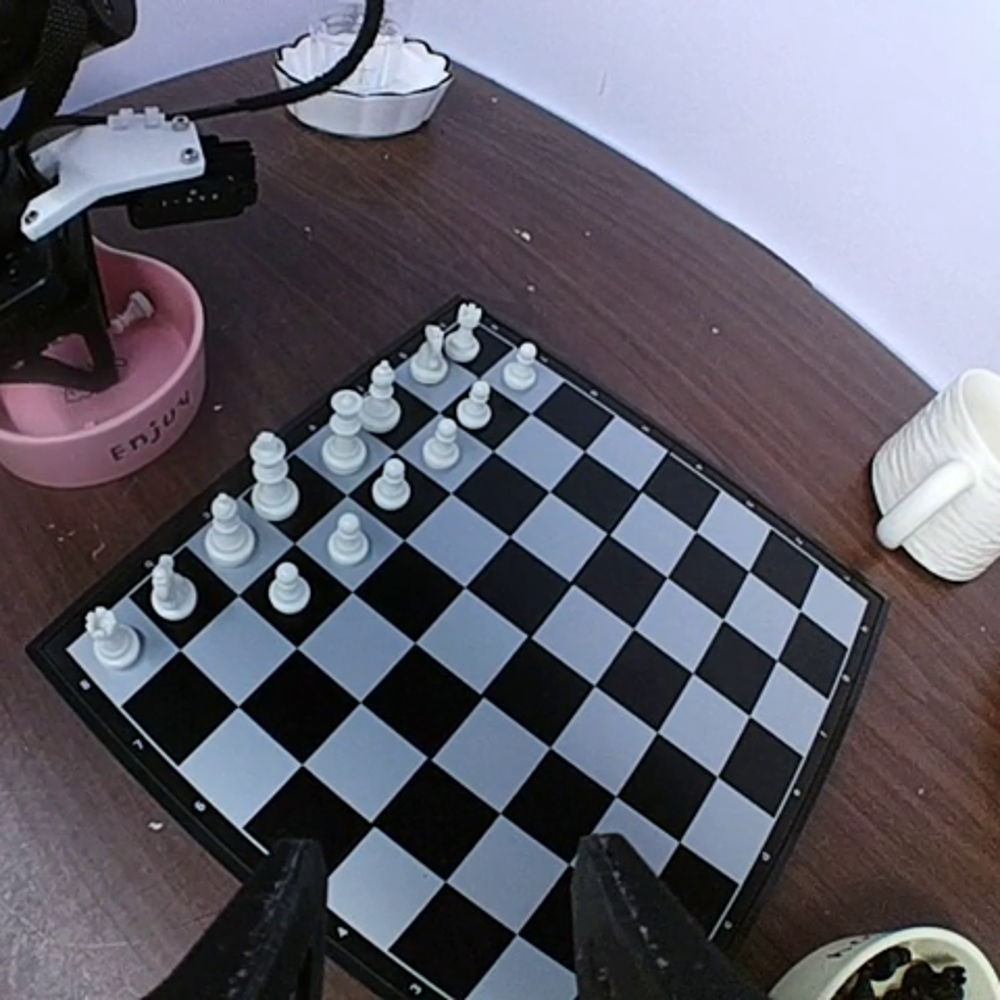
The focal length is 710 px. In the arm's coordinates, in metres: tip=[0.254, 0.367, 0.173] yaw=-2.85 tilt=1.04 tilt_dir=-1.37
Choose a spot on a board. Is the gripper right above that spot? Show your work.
Board: at (580, 644)
Spot straight below the gripper: (392, 906)
Gap right in the image ≈ 0.073 m
Gap up in the image ≈ 0.100 m
Image right, in the arm's axes = (cos(yaw), sin(yaw)) = (cos(-2.85), sin(-2.85)) = (-0.958, -0.287)
Image up, in the arm's axes = (-sin(yaw), cos(yaw)) = (0.287, -0.958)
Move = gap right · image right + gap up · image up = 0.073 · (-0.958, -0.287) + 0.100 · (0.287, -0.958) = (-0.041, -0.117) m
Target = tip + move = (0.254, 0.367) + (-0.041, -0.117) = (0.213, 0.250) m
Length of the move = √((-0.041)² + (-0.117)²) = 0.124 m
Lined up (within 0.02 m)? 0.124 ≥ 0.02, so no
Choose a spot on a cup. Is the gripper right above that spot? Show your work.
Cup: at (973, 469)
Spot straight below the gripper: (392, 906)
Gap right in the image ≈ 0.284 m
Gap up in the image ≈ 0.165 m
Image right, in the arm's axes = (cos(yaw), sin(yaw)) = (cos(-2.85), sin(-2.85)) = (-0.958, -0.287)
Image up, in the arm's axes = (-sin(yaw), cos(yaw)) = (0.287, -0.958)
Move = gap right · image right + gap up · image up = 0.284 · (-0.958, -0.287) + 0.165 · (0.287, -0.958) = (-0.225, -0.240) m
Target = tip + move = (0.254, 0.367) + (-0.225, -0.240) = (0.029, 0.127) m
Length of the move = √((-0.225)² + (-0.240)²) = 0.329 m
Lined up (within 0.02 m)? 0.329 ≥ 0.02, so no
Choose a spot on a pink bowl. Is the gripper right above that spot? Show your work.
Pink bowl: at (65, 438)
Spot straight below the gripper: (392, 906)
Gap right in the image ≈ -0.142 m
Gap up in the image ≈ 0.165 m
Image right, in the arm's axes = (cos(yaw), sin(yaw)) = (cos(-2.85), sin(-2.85)) = (-0.958, -0.287)
Image up, in the arm's axes = (-sin(yaw), cos(yaw)) = (0.287, -0.958)
Move = gap right · image right + gap up · image up = -0.142 · (-0.958, -0.287) + 0.165 · (0.287, -0.958) = (0.183, -0.117) m
Target = tip + move = (0.254, 0.367) + (0.183, -0.117) = (0.437, 0.250) m
Length of the move = √(0.183² + (-0.117)²) = 0.217 m
Lined up (within 0.02 m)? 0.217 ≥ 0.02, so no
